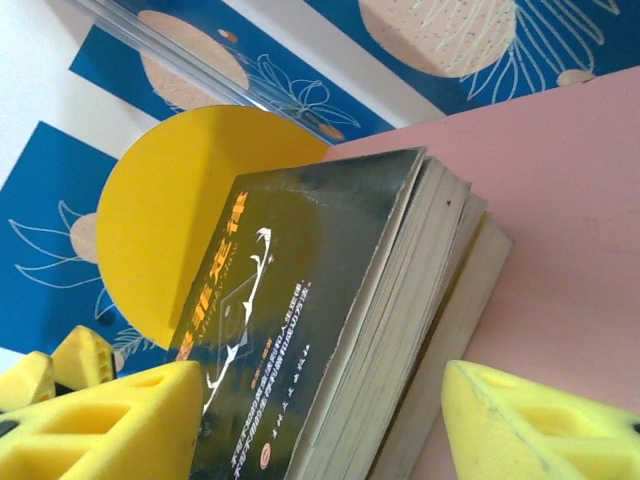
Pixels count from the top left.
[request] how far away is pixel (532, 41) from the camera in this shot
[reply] 36.8 cm
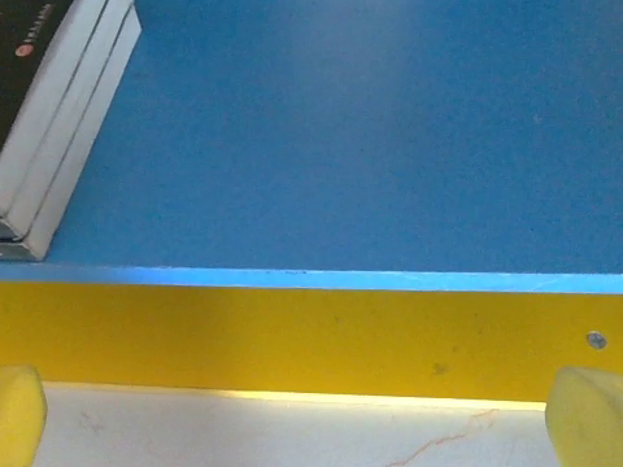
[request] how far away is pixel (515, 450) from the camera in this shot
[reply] 26.9 cm
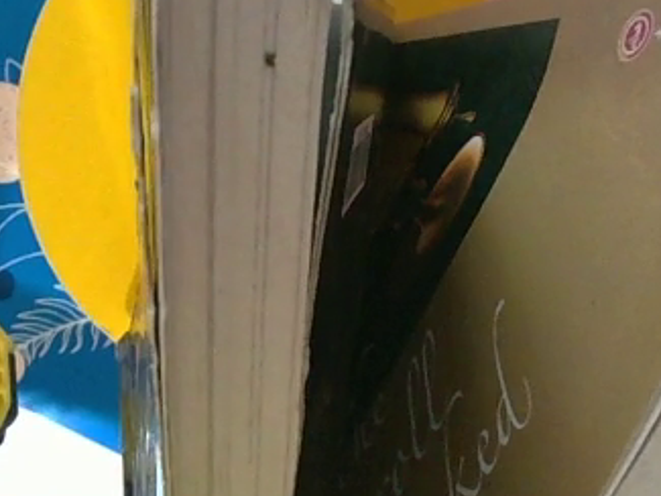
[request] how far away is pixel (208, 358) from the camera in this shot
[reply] 7.2 cm
